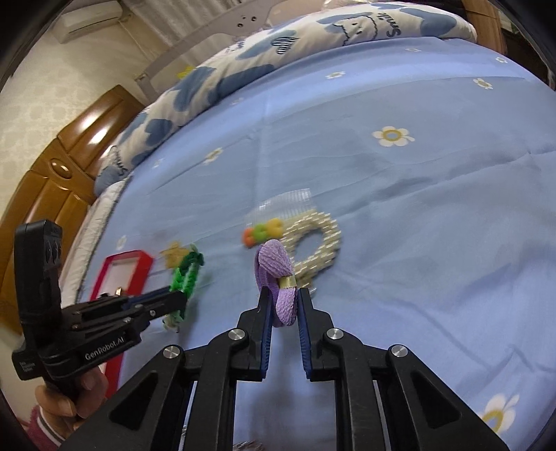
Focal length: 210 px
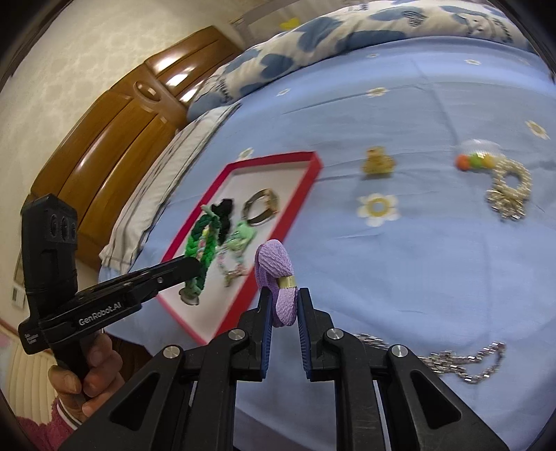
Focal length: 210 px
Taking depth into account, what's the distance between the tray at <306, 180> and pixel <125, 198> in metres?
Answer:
0.904
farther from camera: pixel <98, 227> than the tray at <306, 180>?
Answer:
Yep
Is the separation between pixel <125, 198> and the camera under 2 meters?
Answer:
Yep
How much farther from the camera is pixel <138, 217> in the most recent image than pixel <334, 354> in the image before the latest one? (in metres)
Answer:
0.460
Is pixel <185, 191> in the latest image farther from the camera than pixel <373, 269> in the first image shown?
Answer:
Yep
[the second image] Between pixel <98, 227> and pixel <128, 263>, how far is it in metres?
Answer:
0.443
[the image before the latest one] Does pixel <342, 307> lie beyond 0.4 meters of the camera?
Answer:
Nope
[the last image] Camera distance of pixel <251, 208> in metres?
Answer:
0.326
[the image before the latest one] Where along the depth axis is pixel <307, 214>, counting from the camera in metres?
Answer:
0.204
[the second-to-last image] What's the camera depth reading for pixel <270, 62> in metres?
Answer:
0.538
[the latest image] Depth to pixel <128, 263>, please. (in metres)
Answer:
0.479
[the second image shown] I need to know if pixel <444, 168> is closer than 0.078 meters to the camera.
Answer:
Nope
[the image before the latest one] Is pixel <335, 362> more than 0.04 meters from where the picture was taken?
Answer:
Yep
